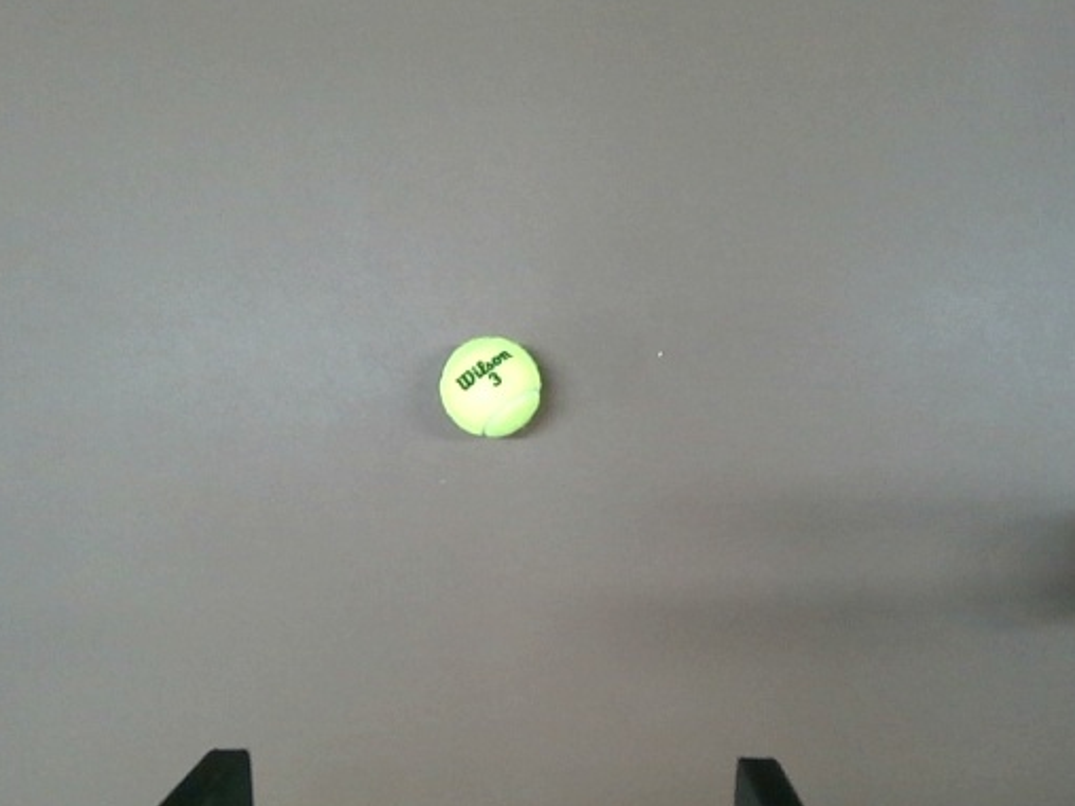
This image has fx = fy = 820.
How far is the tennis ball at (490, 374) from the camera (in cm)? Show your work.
Physical span ≈ 6.7 cm
Opposite edges: (490, 337), (490, 436)
Apparent span = 436 − 337 = 99 px
Distance = focal length × physical span / apparent span = 820 × 6.7 / 99 = 55.5 cm
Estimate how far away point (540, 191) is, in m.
0.586
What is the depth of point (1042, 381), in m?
0.588
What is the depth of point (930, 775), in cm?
61.9
